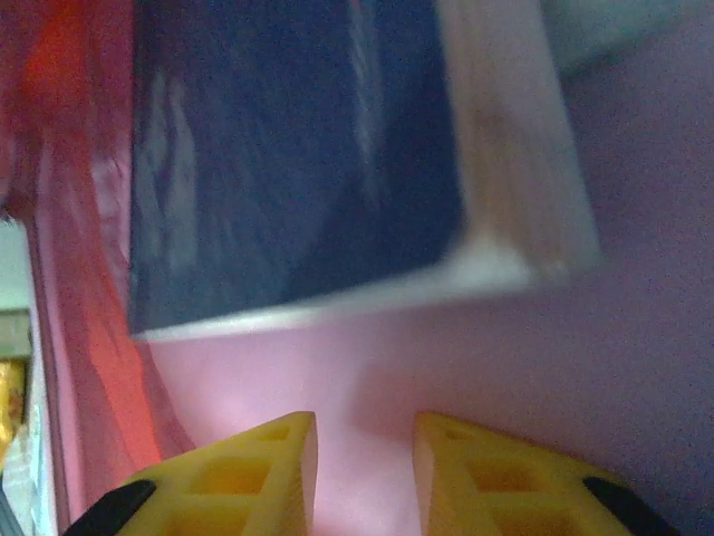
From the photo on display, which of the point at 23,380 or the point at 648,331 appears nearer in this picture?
the point at 648,331

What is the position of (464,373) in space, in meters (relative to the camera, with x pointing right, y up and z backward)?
(0.020, -0.019, -0.083)

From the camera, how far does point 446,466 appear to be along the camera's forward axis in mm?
67

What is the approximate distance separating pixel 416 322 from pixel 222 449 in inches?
1.72

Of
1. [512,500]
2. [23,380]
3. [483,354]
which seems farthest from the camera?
[23,380]

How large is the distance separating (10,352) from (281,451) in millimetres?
483

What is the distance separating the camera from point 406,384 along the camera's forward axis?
9.3 centimetres

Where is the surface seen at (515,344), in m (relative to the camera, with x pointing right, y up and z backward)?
(0.028, -0.013, -0.076)

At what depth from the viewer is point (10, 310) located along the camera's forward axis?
0.429 m

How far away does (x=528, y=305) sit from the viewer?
74 millimetres

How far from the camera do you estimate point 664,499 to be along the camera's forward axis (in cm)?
6.1

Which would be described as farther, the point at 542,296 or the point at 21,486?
the point at 21,486

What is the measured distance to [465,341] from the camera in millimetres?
83

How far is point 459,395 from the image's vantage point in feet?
0.277

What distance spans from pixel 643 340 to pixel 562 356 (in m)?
0.012

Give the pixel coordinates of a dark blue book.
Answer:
[291, 156]

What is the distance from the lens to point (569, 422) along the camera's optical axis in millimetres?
70
